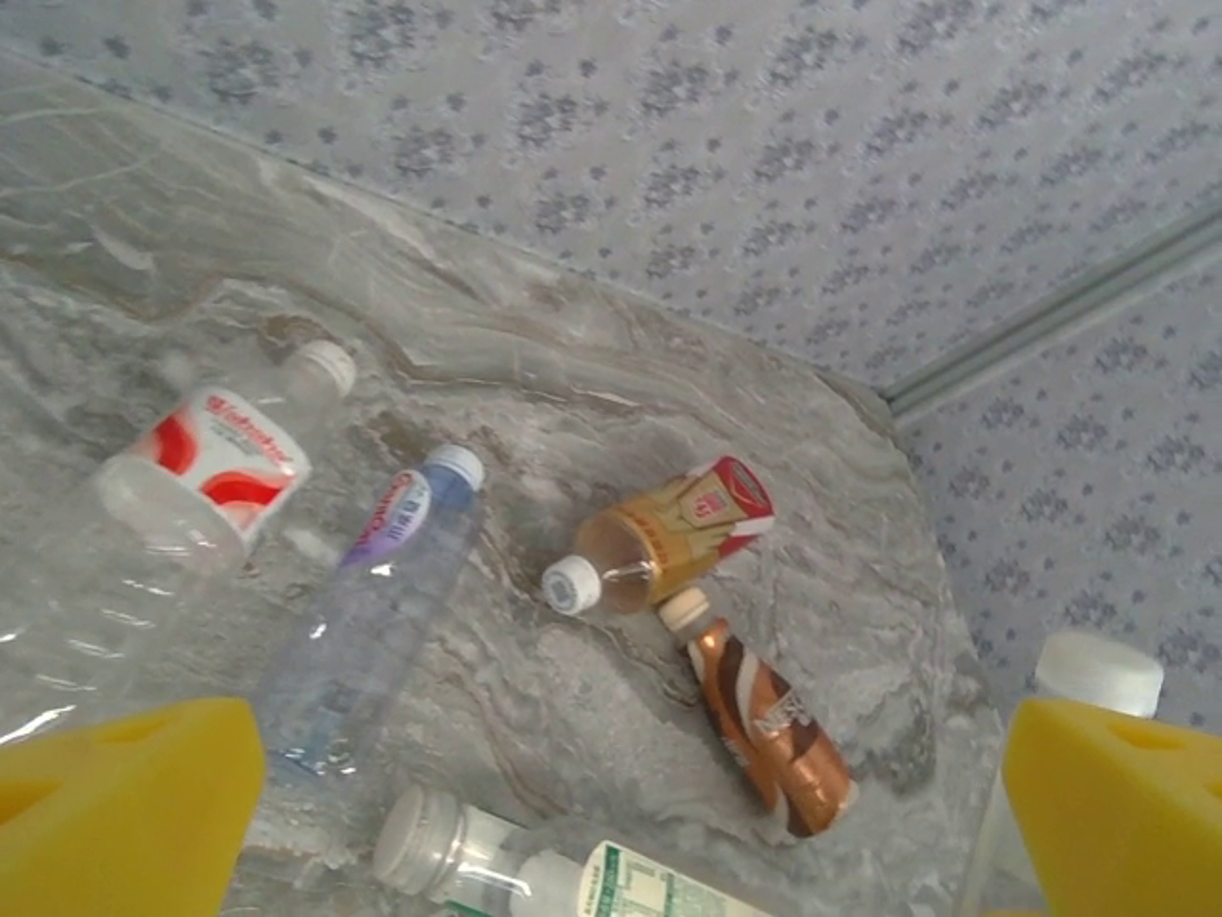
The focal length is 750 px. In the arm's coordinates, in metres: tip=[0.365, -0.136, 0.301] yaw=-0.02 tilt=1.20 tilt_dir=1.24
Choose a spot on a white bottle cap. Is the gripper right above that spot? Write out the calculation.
White bottle cap: pixel (569, 581)
Where the gripper would land: (149, 915)
Gap right in the picture ≈ 0.147 m
Gap up in the picture ≈ 0.166 m
Picture right, in the arm's axes = (cos(yaw), sin(yaw)) = (cos(-0.02), sin(-0.02)) = (1.000, -0.020)
Picture up, in the arm's axes = (-sin(yaw), cos(yaw)) = (0.020, 1.000)
Move = gap right × picture right + gap up × picture up = 0.147 × (1.000, -0.020) + 0.166 × (0.020, 1.000) = (0.150, 0.163) m
Target = tip + move = (0.365, -0.136) + (0.150, 0.163) = (0.515, 0.027) m
Distance to move = √(0.150² + 0.163²) = 0.222 m
Lined up (within 0.02 m)? 0.222 ≥ 0.02, so no
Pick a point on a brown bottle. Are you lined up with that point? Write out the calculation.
Brown bottle: pixel (646, 545)
Where the gripper would land: (149, 915)
Gap right in the picture ≈ 0.183 m
Gap up in the picture ≈ 0.193 m
Picture right, in the arm's axes = (cos(yaw), sin(yaw)) = (cos(-0.02), sin(-0.02)) = (1.000, -0.020)
Picture up, in the arm's axes = (-sin(yaw), cos(yaw)) = (0.020, 1.000)
Move = gap right × picture right + gap up × picture up = 0.183 × (1.000, -0.020) + 0.193 × (0.020, 1.000) = (0.187, 0.189) m
Target = tip + move = (0.365, -0.136) + (0.187, 0.189) = (0.552, 0.053) m
Distance to move = √(0.187² + 0.189²) = 0.266 m
Lined up (within 0.02 m)? 0.266 ≥ 0.02, so no
